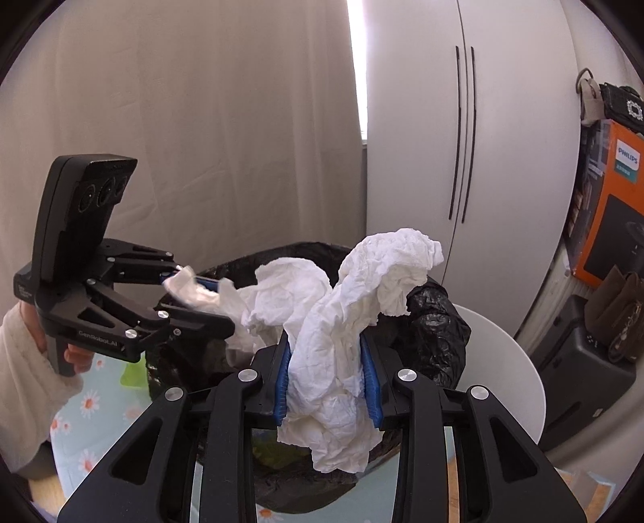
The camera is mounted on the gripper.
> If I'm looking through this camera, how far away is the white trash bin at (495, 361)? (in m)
0.271 metres
